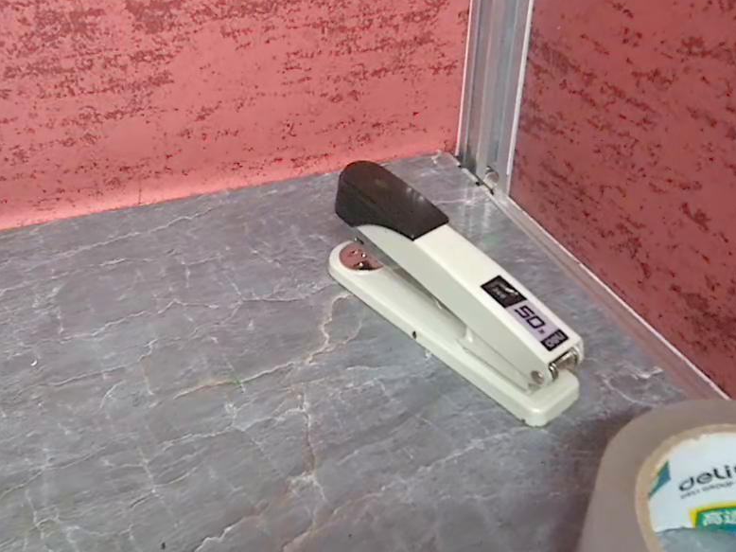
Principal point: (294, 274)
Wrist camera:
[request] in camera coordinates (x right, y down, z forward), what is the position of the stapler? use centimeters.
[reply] (7.6, 0.9, 28.5)
